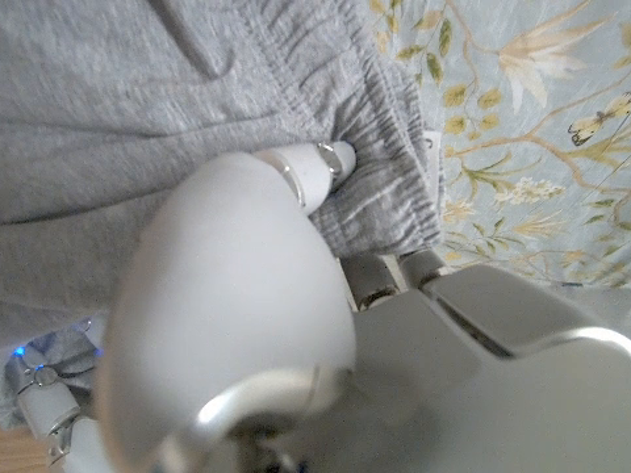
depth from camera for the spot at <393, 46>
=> 37.1 cm
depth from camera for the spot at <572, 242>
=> 64.2 cm
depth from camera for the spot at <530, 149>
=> 46.3 cm
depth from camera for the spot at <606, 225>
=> 57.7 cm
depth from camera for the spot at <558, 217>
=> 58.1 cm
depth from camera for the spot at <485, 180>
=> 53.3 cm
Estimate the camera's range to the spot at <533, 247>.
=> 68.0 cm
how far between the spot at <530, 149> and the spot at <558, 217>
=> 20.3 cm
